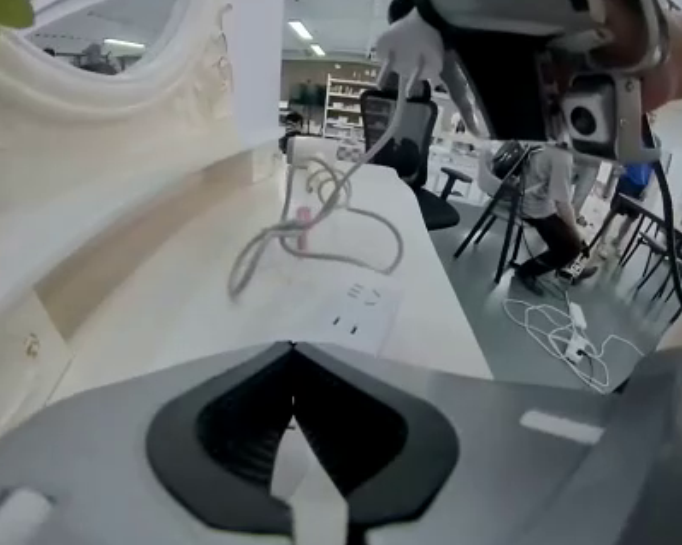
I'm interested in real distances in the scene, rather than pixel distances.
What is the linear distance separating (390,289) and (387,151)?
1.547 m

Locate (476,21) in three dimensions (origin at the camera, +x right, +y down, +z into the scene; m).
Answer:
(0.056, -0.089, 0.065)

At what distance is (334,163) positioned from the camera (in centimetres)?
57.0

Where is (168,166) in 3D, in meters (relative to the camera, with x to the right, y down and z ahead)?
(-0.182, -0.108, 0.218)

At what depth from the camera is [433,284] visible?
0.293m

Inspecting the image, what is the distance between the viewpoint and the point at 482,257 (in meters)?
1.982

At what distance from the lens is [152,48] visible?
0.774ft

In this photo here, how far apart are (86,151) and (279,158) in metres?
0.399

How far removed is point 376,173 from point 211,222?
471 mm

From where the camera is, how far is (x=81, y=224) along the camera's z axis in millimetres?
112

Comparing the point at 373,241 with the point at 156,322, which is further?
the point at 373,241

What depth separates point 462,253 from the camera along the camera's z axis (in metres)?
1.979

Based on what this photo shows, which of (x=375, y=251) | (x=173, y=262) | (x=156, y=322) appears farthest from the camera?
(x=375, y=251)

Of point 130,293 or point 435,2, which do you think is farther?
point 130,293

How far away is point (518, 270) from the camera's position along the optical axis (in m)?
1.815

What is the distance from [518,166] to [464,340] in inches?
69.40

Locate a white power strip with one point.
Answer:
(361,306)

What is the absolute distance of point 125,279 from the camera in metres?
0.201
